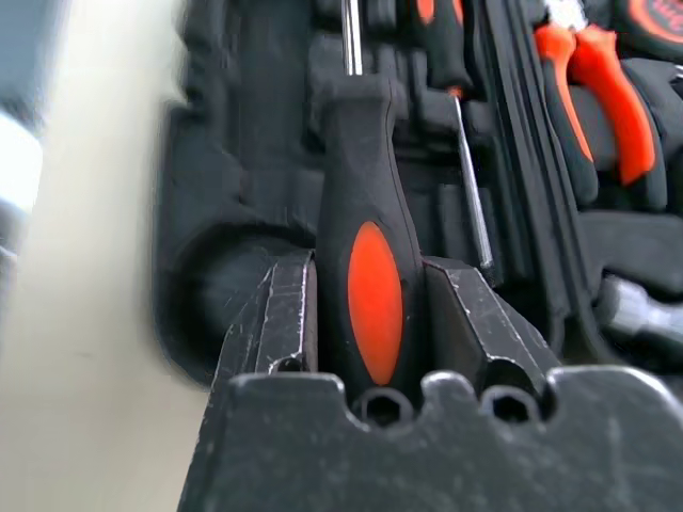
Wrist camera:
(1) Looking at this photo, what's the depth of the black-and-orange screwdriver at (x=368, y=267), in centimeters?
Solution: The estimated depth of the black-and-orange screwdriver at (x=368, y=267) from the camera is 8.2 centimeters.
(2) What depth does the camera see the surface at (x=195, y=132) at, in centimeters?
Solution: Along the camera's viewing axis, the surface at (x=195, y=132) is 16.0 centimeters out.
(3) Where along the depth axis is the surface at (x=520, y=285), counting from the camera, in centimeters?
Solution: Along the camera's viewing axis, the surface at (x=520, y=285) is 15.9 centimeters out.
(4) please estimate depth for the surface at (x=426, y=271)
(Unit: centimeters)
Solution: In camera coordinates, the surface at (x=426, y=271) has a depth of 8.5 centimeters.
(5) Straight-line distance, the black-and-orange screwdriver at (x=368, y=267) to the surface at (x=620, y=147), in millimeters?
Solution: As the crow flies, the black-and-orange screwdriver at (x=368, y=267) to the surface at (x=620, y=147) is 174 millimeters.
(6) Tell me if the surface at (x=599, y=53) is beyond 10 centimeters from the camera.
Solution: Yes
